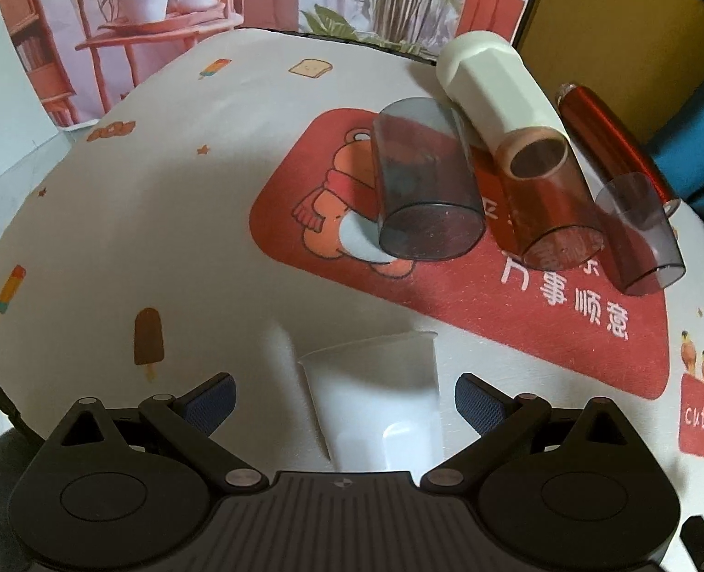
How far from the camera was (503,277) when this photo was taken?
0.214m

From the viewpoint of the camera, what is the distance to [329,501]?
2.10 inches

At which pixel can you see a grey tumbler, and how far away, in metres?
(420, 191), 0.169 metres

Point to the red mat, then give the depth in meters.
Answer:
(510, 305), 0.205 meters

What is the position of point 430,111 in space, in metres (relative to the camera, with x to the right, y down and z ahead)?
(0.050, -0.110, 0.193)

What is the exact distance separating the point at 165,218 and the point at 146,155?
0.270 ft

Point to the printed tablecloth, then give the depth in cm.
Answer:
(175, 222), 20.9 cm

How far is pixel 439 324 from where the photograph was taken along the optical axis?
195 millimetres

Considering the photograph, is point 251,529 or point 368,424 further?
point 368,424

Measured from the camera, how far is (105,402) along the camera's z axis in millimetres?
153

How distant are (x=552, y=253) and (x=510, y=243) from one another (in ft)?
0.117

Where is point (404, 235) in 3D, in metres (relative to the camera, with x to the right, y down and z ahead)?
(0.029, -0.028, 0.188)

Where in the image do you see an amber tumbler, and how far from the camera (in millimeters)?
(549, 201), 190 millimeters

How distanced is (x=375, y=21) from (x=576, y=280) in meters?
0.517

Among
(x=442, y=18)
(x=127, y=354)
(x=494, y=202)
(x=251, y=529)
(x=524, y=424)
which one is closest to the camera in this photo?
(x=251, y=529)

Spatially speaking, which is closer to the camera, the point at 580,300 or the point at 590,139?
the point at 580,300

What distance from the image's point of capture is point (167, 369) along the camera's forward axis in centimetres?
16.8

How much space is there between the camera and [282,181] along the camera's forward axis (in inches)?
9.14

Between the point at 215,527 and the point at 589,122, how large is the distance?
0.435 m

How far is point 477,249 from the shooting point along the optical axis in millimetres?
222

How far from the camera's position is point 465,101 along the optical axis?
0.838 ft

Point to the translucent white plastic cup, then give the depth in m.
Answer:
(377, 397), 0.129 m
